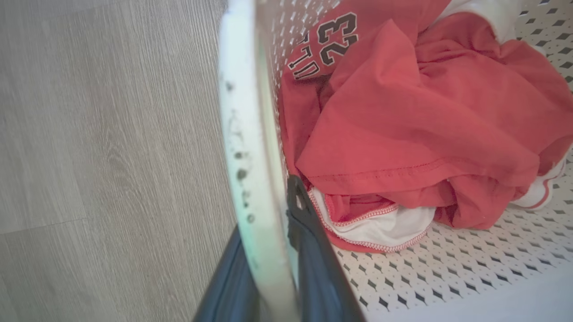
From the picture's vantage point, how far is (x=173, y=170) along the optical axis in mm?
338

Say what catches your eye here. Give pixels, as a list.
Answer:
- side handle [248,112]

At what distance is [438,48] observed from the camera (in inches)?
6.42

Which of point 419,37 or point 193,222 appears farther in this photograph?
point 193,222

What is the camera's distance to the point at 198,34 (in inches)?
13.29

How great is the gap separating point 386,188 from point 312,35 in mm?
121

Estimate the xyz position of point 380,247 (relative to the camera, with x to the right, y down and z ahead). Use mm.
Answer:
(75, 75, 170)

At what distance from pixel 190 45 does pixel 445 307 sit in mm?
414

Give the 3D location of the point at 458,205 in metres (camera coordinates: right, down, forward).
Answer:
(0.137, 0.042, 0.169)

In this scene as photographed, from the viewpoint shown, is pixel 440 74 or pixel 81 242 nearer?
pixel 440 74

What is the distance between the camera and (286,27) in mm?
125

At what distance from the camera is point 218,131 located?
13.40 inches

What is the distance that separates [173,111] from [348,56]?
0.285 metres

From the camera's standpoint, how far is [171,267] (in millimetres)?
352

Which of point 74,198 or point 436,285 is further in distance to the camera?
point 74,198

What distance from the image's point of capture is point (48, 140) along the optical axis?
0.325m

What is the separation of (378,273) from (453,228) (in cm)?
8.9

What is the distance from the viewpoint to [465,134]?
128 millimetres
